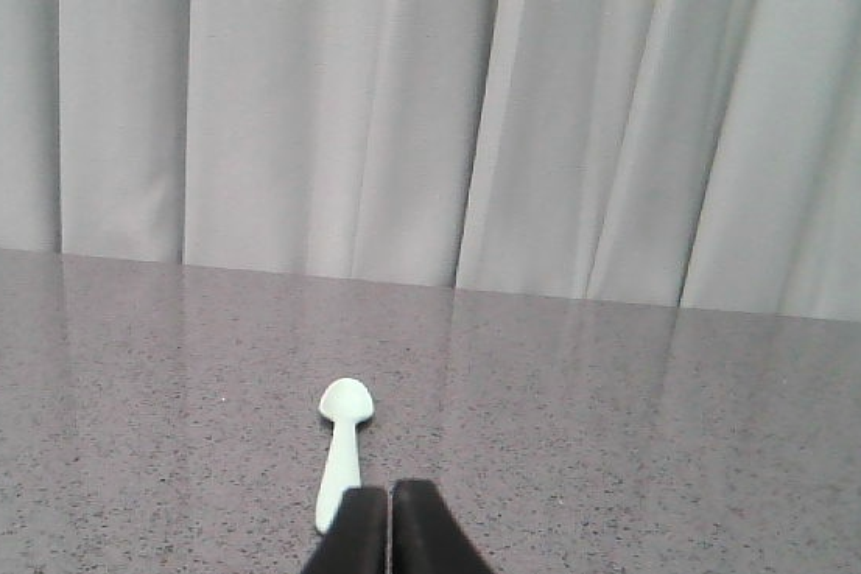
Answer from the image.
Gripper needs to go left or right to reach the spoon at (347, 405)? For the spoon at (347, 405), it's left.
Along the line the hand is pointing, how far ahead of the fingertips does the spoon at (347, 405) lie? Approx. 310 mm.
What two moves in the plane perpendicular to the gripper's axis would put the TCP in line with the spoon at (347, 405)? It's 16 mm to the left and 132 mm down.
